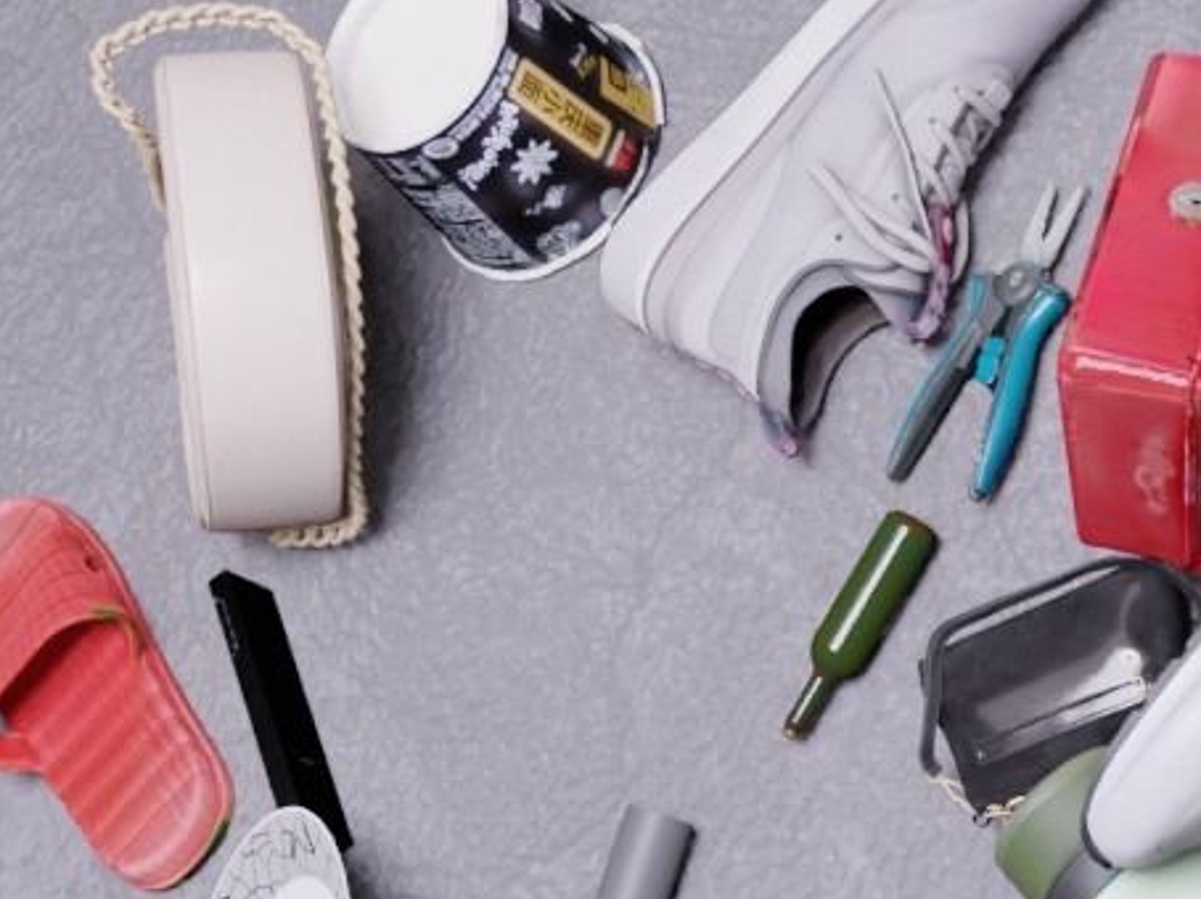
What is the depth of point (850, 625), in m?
0.998
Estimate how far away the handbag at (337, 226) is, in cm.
111.6
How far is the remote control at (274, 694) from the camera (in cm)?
113.8
